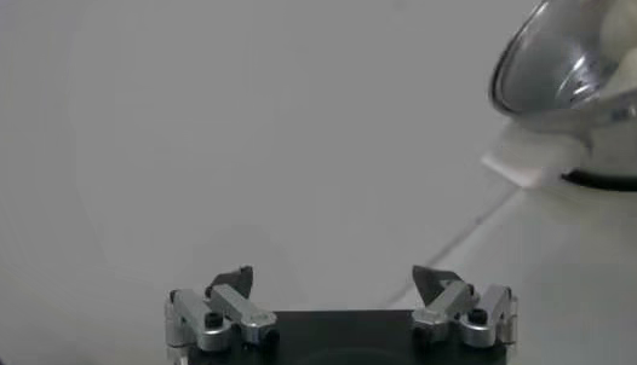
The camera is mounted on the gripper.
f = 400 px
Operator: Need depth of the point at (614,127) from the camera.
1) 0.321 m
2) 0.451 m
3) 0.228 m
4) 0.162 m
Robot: 3) 0.228 m
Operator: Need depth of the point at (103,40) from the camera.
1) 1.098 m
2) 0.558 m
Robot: 2) 0.558 m
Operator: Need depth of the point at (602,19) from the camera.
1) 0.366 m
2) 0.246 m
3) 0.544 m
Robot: 1) 0.366 m
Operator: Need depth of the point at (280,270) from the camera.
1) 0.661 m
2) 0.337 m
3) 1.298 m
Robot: 1) 0.661 m
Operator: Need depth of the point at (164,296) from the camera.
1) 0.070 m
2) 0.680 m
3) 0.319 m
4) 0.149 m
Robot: 2) 0.680 m
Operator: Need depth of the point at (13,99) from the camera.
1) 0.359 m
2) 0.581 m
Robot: 2) 0.581 m
